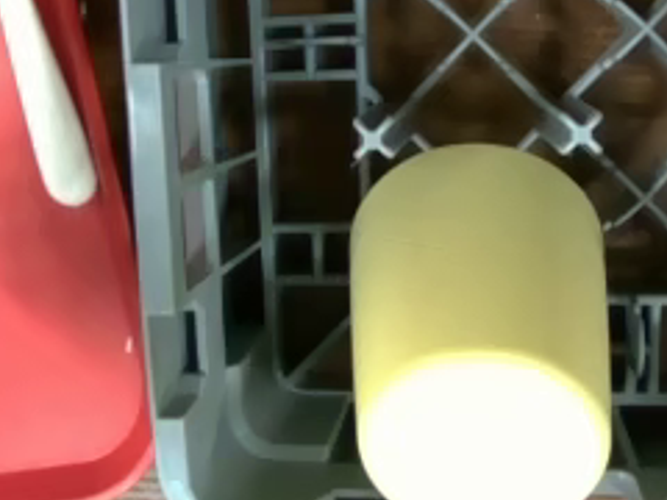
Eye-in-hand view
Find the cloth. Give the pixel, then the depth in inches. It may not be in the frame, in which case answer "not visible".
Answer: not visible
